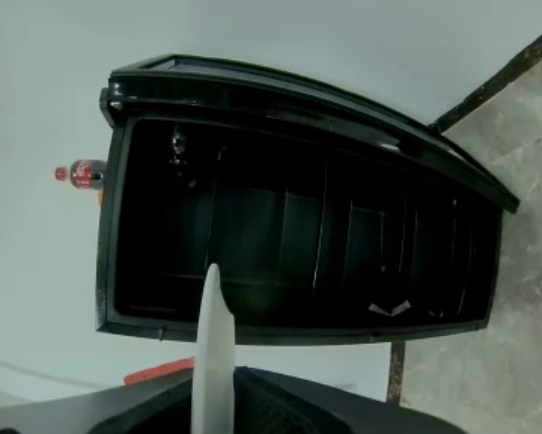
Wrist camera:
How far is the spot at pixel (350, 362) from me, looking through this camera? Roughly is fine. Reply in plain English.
The camera is 77cm from the spot at pixel (350, 362).
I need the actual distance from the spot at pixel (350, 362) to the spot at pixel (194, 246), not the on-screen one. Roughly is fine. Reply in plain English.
I get 74cm.
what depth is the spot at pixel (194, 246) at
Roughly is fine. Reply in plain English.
Roughly 63cm.
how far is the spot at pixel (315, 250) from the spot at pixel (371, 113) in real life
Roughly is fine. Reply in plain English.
Looks like 45cm.
